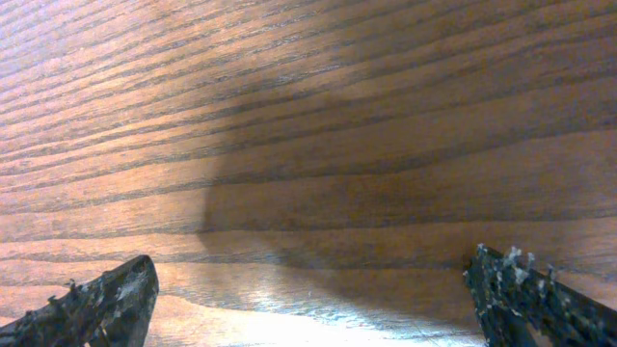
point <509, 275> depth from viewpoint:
8 cm.
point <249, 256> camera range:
12 cm.
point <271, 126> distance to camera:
11 cm.
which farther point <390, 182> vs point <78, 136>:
Point <78, 136>.
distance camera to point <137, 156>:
13 cm.
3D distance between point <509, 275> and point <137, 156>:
14 cm.
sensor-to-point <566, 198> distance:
9 cm.
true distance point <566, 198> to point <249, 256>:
10 cm.
